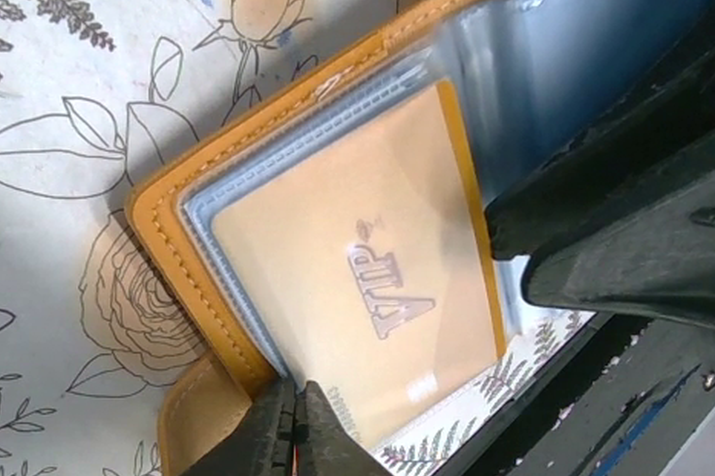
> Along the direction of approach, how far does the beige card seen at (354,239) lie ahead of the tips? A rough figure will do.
2 cm
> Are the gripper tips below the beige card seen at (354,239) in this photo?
yes
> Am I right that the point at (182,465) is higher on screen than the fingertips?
no
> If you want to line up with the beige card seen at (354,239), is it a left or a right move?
right
